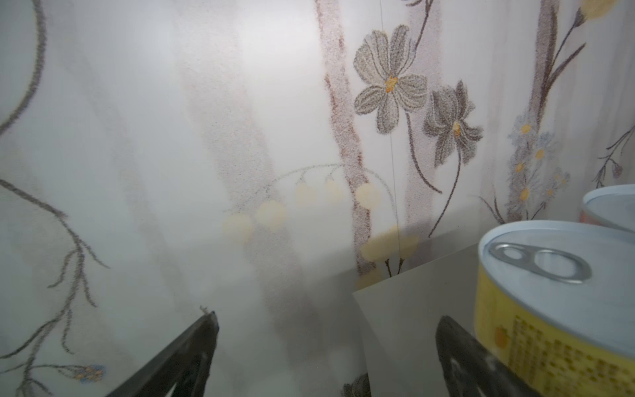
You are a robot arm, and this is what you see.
the surface at (463, 372) camera distance (cm)	7.5
deeper of the surface at (418, 373) and the surface at (313, 138)	surface at (313, 138)
the surface at (479, 271) depth from viewpoint (cm)	10.6
